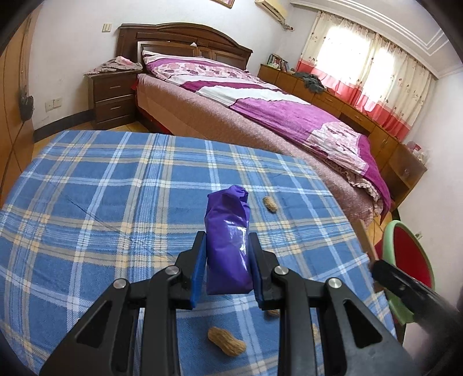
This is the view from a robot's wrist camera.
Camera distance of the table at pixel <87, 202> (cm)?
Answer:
I'd say 15.6 centimeters.
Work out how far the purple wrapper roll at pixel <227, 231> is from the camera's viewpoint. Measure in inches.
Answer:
Somewhere near 4.4 inches.
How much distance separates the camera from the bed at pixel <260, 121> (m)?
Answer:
0.773 meters or so.
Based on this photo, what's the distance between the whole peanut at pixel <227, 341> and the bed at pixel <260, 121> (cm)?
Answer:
They're about 81.6 centimeters apart.
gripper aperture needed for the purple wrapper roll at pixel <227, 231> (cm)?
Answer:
2.7 centimeters wide.
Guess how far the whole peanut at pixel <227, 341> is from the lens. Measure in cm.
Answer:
About 9.7 centimeters from the camera.
